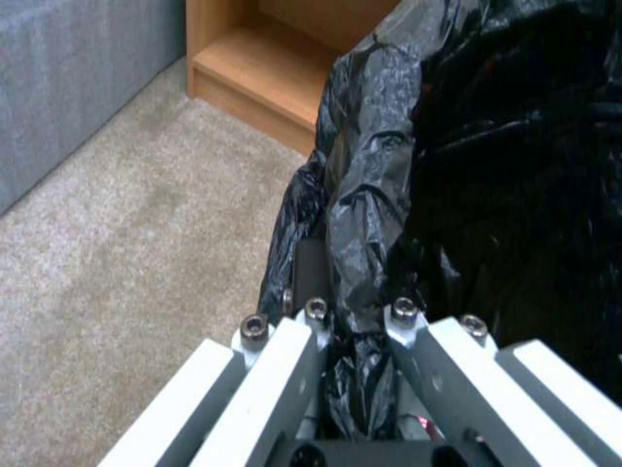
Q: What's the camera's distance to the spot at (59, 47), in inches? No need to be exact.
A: It's roughly 17 in from the lens.
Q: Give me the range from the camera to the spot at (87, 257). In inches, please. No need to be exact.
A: 17 in.
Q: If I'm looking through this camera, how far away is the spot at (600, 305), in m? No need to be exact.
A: Roughly 0.19 m from the viewpoint.
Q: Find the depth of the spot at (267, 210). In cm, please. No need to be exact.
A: About 55 cm.
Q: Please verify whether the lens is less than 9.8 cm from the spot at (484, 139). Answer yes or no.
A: no
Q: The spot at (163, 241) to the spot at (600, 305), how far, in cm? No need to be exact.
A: roughly 48 cm
